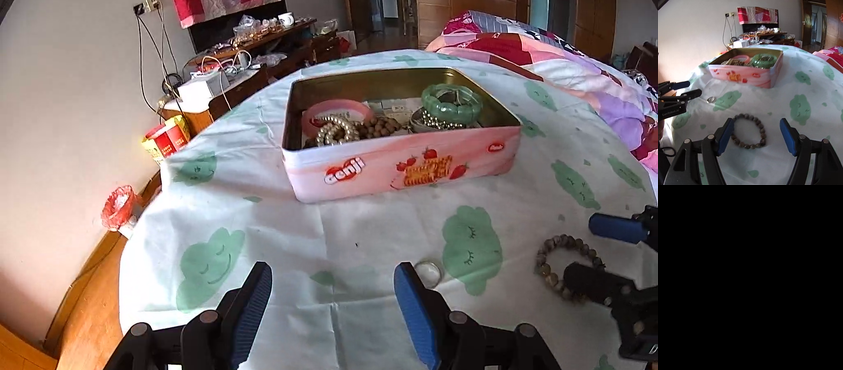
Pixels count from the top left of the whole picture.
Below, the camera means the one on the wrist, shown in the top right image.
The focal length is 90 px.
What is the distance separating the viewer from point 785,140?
0.262 feet

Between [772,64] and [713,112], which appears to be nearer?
[713,112]

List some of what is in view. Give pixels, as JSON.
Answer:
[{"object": "bead bracelet", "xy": [749, 131]}]

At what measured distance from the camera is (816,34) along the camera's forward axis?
2.724 m

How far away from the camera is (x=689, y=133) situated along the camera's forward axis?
0.121 m

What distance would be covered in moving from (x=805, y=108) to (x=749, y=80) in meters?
0.131

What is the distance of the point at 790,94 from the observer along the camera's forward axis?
6.48 inches

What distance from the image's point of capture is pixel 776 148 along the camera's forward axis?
0.097 m

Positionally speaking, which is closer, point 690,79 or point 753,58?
point 753,58

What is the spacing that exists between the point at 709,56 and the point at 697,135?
5.042ft

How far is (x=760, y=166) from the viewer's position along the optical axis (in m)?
0.081

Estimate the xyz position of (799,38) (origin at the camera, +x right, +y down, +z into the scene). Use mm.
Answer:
(1611, -1854, 2157)

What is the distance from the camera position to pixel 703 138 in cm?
11.8

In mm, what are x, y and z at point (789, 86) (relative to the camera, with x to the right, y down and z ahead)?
(89, -14, 183)

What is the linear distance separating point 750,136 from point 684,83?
206 mm

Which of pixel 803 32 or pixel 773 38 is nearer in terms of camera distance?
pixel 773 38

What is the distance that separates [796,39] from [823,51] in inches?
82.88

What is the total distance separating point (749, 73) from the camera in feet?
0.600
